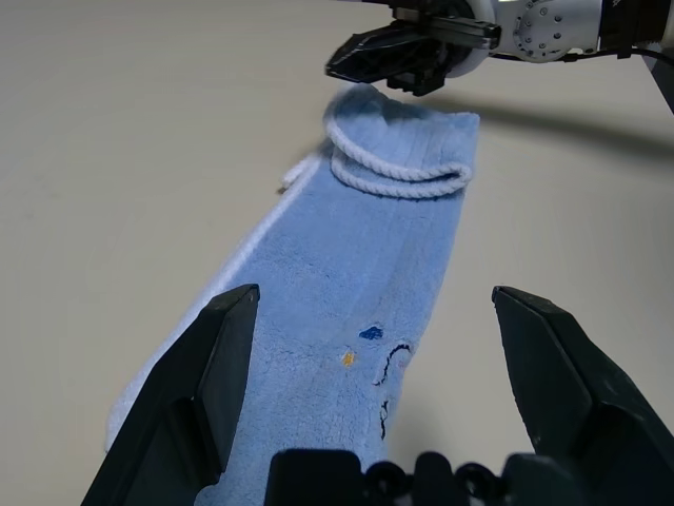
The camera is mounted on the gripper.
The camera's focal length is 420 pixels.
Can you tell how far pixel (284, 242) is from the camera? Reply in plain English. Pixel (284, 242) sits 24.5cm from the camera.
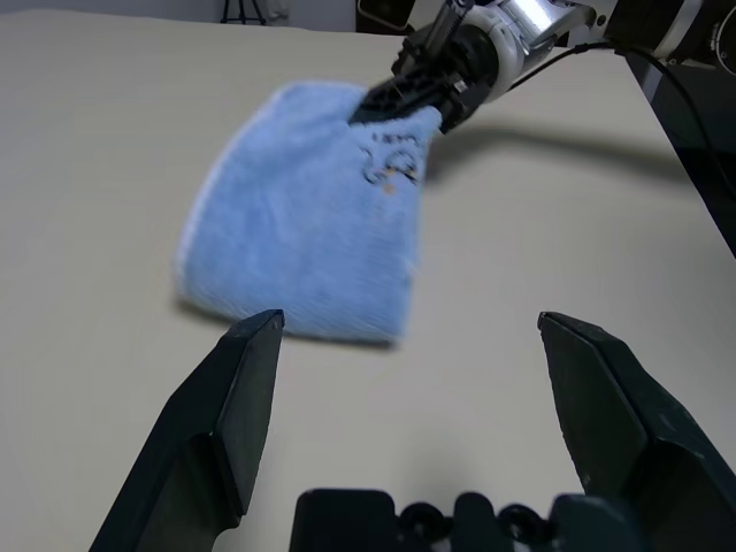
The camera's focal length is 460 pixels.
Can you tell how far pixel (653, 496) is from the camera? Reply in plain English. Pixel (653, 496) sits 7.5cm from the camera.
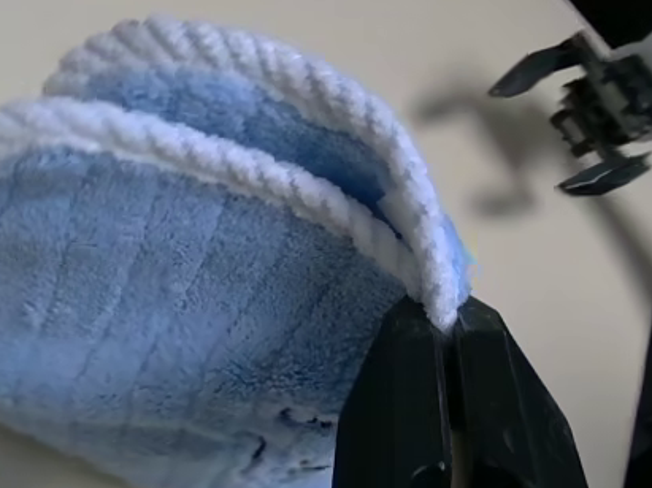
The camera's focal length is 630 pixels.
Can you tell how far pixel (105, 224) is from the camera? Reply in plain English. Pixel (105, 224) sits 11.5cm from the camera.
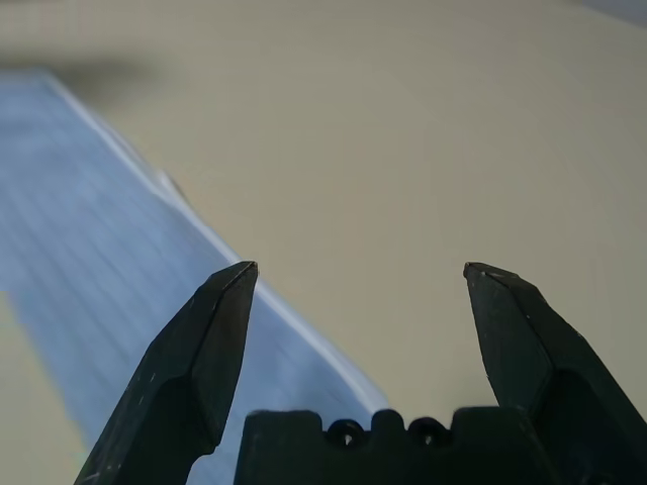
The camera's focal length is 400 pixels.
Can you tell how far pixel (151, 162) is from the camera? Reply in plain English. Pixel (151, 162) sits 29.5cm from the camera.
